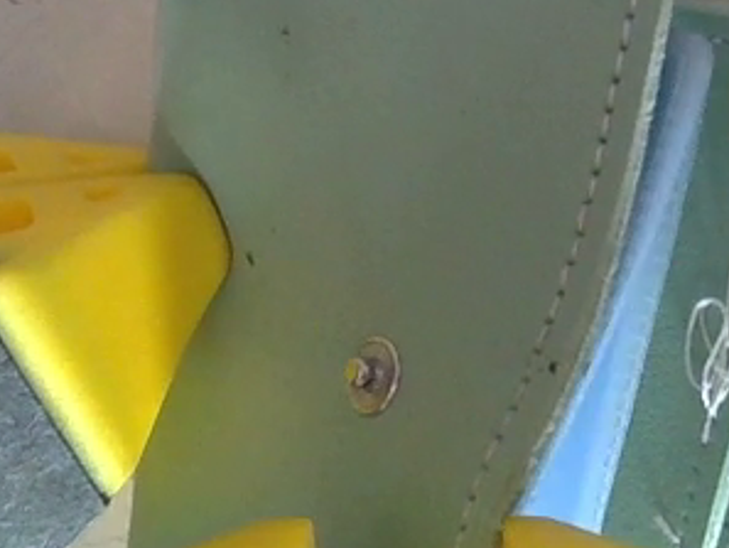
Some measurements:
> Along the viewing direction, how far away is the point at (484, 163)?
about 0.096 m
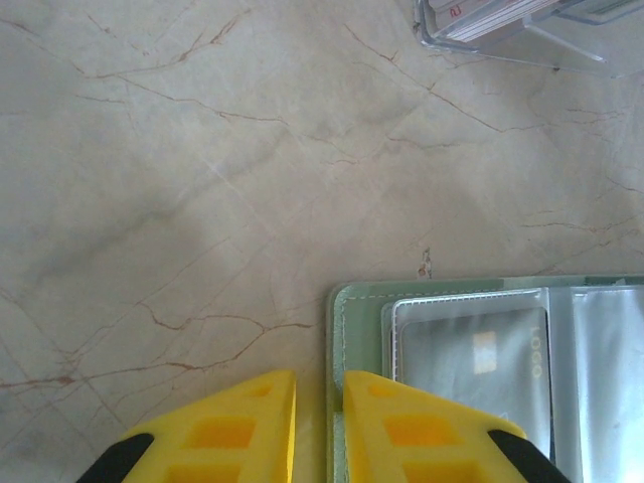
> Along the viewing direction, how far away is the point at (93, 330)?
about 0.078 m
